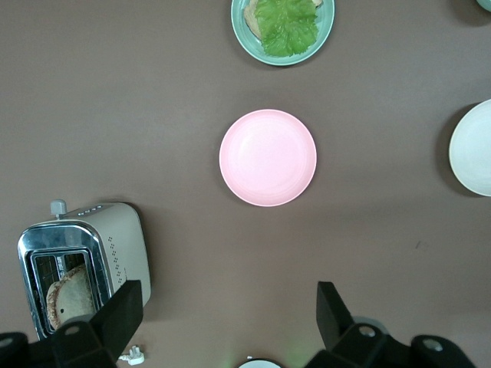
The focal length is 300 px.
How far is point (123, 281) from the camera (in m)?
0.552
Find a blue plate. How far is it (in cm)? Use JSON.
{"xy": [324, 21], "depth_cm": 57.4}
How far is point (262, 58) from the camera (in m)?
0.591
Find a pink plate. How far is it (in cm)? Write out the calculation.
Pixel: (268, 156)
Endpoints: (219, 157), (316, 157)
Apparent span = 316 − 219 = 97 px
Real span ≈ 20.0 cm
Depth = focal length × real span ÷ apparent span = 300 × 20.0 ÷ 97 = 61.9 cm
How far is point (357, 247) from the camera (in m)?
0.656
